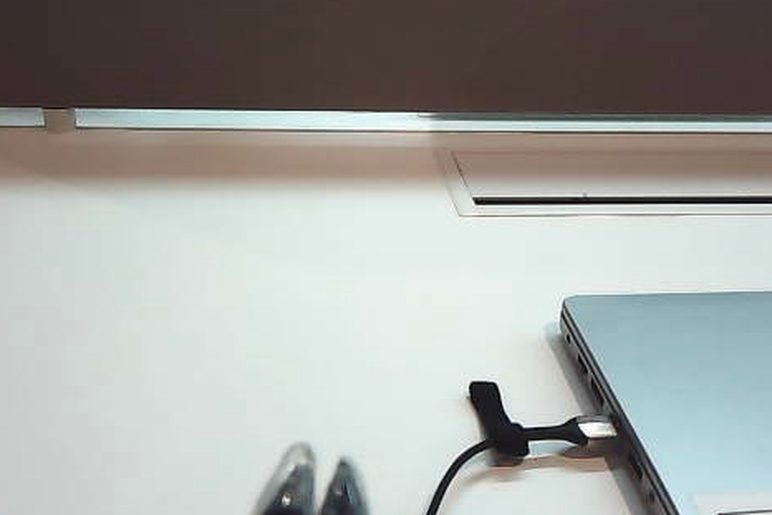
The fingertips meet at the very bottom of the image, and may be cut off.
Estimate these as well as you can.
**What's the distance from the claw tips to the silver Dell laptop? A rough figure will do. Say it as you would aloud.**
twenty-nine centimetres

